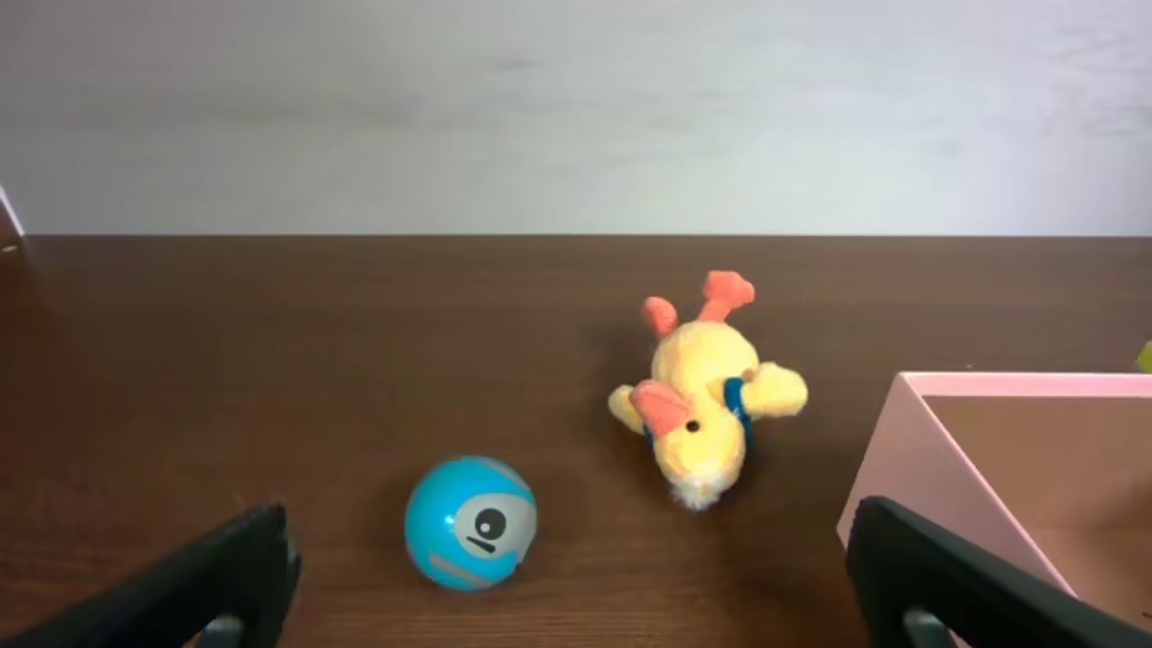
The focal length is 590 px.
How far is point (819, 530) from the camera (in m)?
0.304
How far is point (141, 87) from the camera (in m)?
0.529
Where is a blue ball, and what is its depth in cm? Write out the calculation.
Location: (470, 519)
Opposite edges: (470, 458), (470, 589)
Size in the image = 589 − 458 = 131 px
Actual size ≈ 5.5 cm
Depth = focal length × actual size / size in the image = 590 × 5.5 / 131 = 24.8 cm
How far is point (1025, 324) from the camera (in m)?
0.489
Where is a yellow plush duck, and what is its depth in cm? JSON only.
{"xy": [713, 389], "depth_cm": 32.7}
